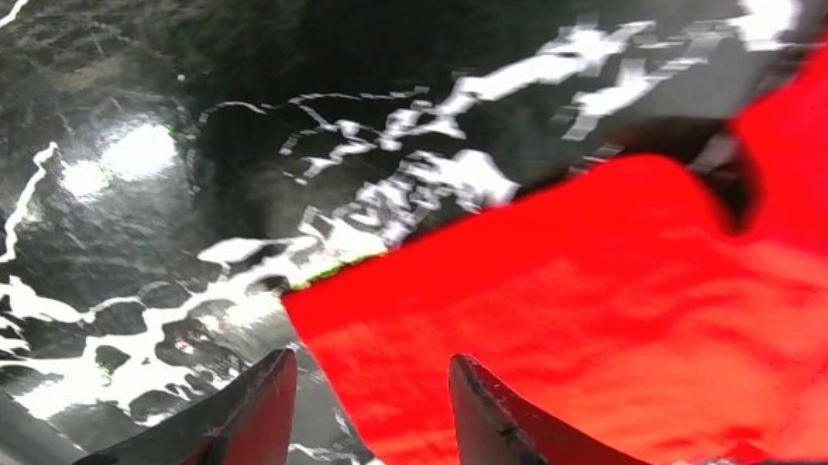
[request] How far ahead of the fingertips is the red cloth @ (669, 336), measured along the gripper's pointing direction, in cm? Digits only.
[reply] 3.6
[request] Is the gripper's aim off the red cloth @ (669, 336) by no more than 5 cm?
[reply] No.
